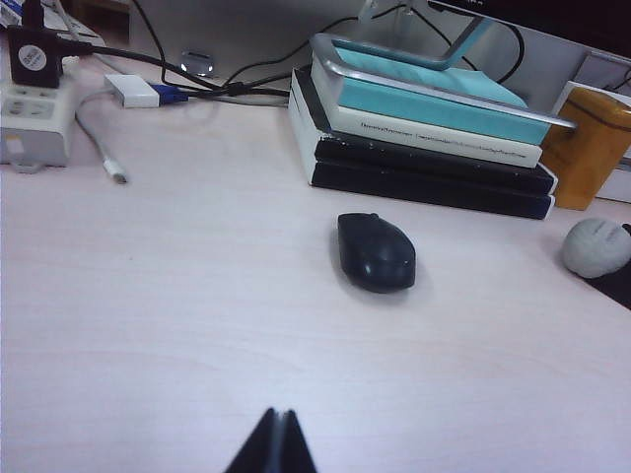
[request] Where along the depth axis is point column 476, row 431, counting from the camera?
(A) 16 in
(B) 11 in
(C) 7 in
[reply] (B) 11 in
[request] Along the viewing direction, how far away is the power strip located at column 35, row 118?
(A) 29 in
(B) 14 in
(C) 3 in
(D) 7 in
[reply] (B) 14 in
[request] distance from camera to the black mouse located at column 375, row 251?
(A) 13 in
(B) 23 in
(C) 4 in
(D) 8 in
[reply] (A) 13 in
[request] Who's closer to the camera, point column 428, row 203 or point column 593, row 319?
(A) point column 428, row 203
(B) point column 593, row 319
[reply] (B) point column 593, row 319
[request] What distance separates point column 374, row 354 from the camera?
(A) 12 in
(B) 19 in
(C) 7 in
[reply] (A) 12 in
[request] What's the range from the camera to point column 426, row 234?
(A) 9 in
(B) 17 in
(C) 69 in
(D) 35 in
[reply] (B) 17 in
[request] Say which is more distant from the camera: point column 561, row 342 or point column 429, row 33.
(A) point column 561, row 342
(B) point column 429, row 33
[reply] (B) point column 429, row 33
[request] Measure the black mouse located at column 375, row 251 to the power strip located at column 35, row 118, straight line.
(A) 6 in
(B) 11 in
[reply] (B) 11 in
